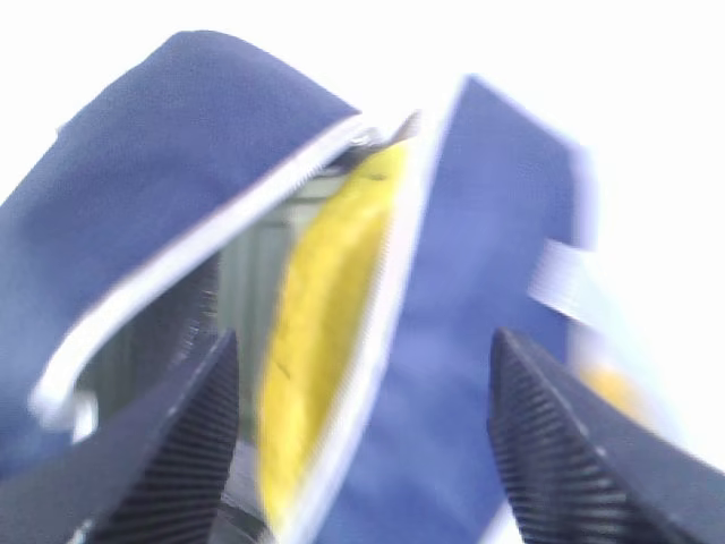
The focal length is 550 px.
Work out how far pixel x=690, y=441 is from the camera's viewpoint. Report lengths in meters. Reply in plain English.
Estimated at 0.234 m.
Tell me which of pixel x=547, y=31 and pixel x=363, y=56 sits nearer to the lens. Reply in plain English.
Should be pixel x=547, y=31.
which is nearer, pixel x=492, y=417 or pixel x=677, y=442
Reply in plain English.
That would be pixel x=492, y=417.
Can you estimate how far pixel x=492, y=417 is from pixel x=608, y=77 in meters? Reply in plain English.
approx 0.195 m
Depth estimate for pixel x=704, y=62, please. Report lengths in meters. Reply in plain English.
Roughly 0.229 m.
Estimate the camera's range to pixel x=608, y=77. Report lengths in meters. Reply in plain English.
That's 0.252 m.
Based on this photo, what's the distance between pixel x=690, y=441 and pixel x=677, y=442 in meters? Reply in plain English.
It's about 0.006 m.
